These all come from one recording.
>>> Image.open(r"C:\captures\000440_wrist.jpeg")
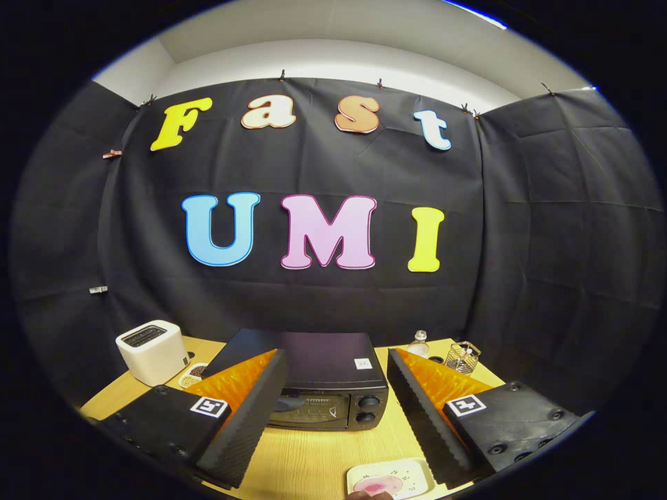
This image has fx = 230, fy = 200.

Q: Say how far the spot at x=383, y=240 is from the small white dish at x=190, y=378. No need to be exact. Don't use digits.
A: Eighty-nine centimetres
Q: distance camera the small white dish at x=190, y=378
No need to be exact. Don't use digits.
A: Forty-five centimetres
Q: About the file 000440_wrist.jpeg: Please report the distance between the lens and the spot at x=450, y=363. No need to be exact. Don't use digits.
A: Fifty-five centimetres
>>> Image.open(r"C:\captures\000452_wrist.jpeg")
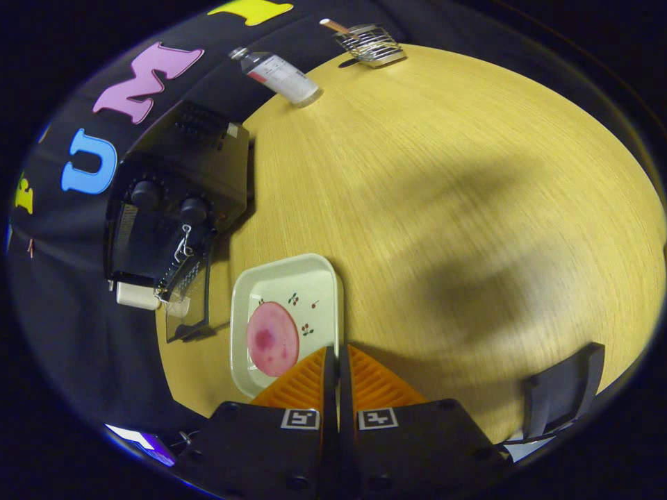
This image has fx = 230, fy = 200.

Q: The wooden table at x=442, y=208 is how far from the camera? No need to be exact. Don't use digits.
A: Fifteen centimetres
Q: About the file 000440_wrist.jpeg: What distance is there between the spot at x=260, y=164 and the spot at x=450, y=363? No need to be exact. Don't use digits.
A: One hundred six centimetres
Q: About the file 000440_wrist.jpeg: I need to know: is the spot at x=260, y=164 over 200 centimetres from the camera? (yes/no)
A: No
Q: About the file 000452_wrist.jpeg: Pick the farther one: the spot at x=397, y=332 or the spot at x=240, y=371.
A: The spot at x=240, y=371
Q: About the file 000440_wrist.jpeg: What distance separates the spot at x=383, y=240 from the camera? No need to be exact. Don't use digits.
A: Eighty-nine centimetres
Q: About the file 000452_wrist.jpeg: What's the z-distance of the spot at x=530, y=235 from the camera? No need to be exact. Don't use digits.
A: Ten centimetres
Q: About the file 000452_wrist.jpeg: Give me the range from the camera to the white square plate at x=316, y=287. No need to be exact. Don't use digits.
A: Nineteen centimetres
